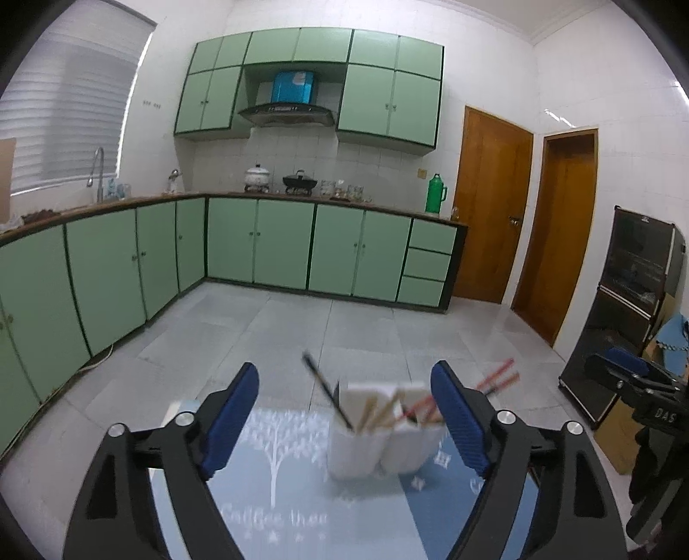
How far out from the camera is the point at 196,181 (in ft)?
7.690

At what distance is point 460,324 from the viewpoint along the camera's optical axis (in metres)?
2.074

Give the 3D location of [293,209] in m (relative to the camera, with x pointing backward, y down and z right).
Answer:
(-1.929, -0.641, -0.390)

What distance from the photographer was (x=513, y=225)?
240.2cm

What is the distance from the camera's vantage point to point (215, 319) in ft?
5.261

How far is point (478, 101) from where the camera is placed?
193.2 centimetres

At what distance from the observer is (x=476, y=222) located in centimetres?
241.8

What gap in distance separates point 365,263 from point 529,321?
1.854 metres

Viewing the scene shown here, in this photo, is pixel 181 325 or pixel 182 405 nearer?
pixel 182 405

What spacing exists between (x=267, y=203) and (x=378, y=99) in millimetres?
1226

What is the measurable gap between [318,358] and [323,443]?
3.526 feet

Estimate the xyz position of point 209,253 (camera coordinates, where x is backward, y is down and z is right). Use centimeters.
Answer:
(-208.6, -34.6, -118.7)

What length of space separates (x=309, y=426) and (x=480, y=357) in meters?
1.571

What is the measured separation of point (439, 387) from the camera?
111 millimetres

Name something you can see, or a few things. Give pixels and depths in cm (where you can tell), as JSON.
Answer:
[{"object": "black chopstick", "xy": [324, 386]}, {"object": "holder", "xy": [374, 444], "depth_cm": 26.6}, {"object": "cloth", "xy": [279, 495], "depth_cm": 26.0}]

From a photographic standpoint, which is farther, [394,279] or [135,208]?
[394,279]

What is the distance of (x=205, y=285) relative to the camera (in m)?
2.092

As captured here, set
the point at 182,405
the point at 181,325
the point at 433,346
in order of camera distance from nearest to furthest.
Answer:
the point at 182,405 < the point at 181,325 < the point at 433,346
